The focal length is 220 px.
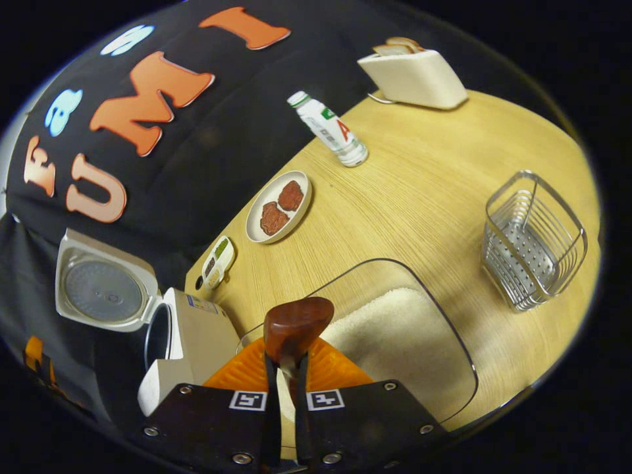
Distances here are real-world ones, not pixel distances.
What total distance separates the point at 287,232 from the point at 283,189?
16.1 cm

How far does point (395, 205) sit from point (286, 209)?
0.255m

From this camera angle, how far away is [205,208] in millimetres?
716

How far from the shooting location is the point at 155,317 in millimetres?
335

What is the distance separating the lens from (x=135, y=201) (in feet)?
1.817

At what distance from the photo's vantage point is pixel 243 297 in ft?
1.444

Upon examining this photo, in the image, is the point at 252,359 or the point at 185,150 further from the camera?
the point at 185,150

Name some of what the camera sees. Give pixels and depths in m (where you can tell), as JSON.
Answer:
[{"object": "rice cooker", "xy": [178, 342], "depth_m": 0.220}, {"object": "tabletop", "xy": [421, 198], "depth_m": 0.280}, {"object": "rice container", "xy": [401, 342]}]

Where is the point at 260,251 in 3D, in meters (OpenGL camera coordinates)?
(-0.132, -0.038, -0.493)

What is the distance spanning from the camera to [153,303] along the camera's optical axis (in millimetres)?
363

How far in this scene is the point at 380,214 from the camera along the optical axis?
31.7 cm

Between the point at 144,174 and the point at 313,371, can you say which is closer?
the point at 313,371

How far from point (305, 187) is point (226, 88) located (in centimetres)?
44.3

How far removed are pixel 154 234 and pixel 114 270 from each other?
0.516 metres

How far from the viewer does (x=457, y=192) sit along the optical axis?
24.1cm

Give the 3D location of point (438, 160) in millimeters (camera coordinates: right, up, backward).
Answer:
(203, 139, -282)

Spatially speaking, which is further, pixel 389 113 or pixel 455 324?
pixel 389 113

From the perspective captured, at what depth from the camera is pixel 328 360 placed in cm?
10.0
